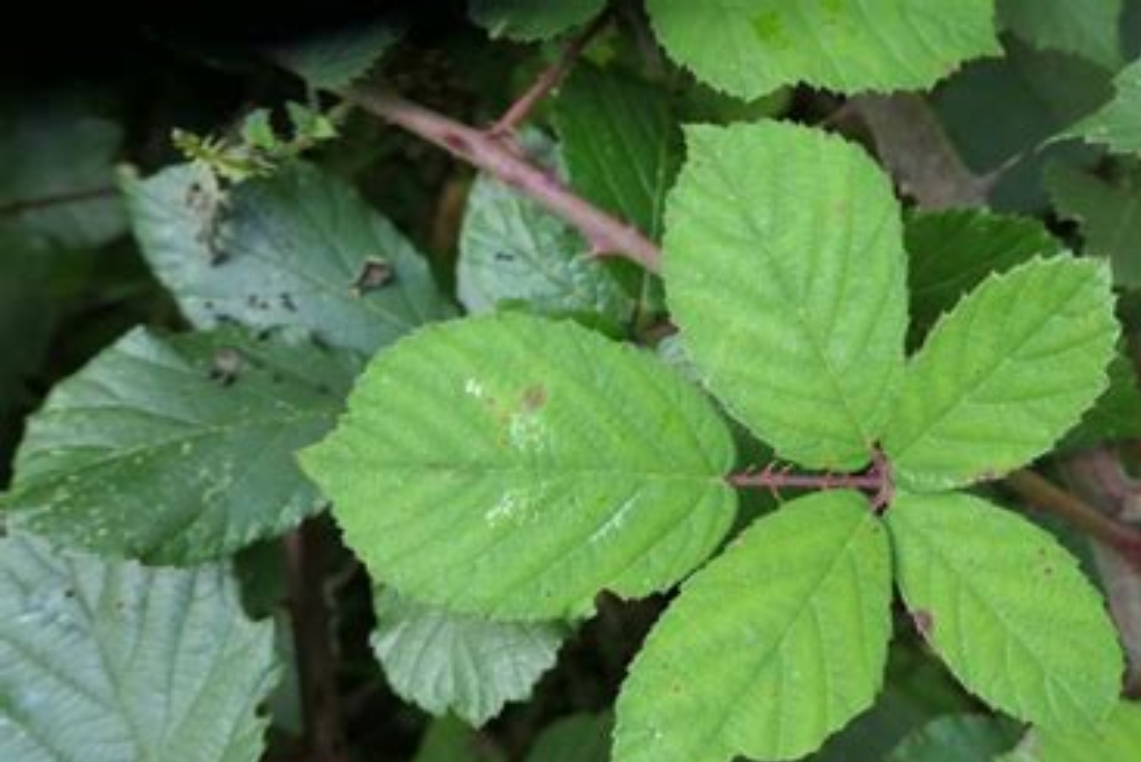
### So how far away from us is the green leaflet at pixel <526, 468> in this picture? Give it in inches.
15.7 in.

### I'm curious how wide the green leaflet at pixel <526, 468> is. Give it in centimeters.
4.9 cm.

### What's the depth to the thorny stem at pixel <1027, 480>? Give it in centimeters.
46.2 cm.

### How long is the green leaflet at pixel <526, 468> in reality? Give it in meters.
0.071 m.

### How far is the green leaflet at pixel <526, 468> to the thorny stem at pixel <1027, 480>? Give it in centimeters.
10.9 cm.

